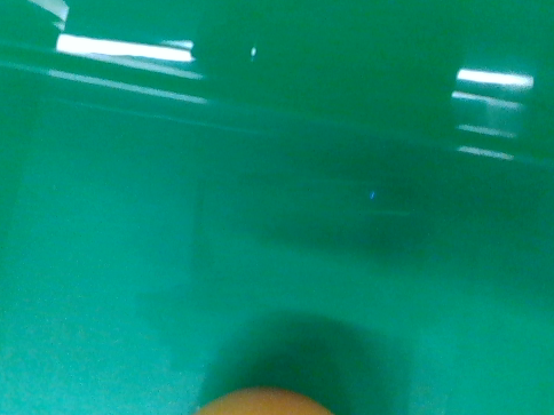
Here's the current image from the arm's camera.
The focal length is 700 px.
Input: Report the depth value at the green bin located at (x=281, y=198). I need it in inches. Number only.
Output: 8.5
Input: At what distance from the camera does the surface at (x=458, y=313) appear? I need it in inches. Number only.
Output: 8.5
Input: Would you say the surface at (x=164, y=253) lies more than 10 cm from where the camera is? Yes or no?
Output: yes
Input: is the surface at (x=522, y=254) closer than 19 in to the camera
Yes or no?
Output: yes
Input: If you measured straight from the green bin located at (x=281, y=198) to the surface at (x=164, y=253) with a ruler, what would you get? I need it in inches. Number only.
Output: 1.6
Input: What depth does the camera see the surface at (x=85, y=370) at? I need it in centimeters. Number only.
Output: 21.7
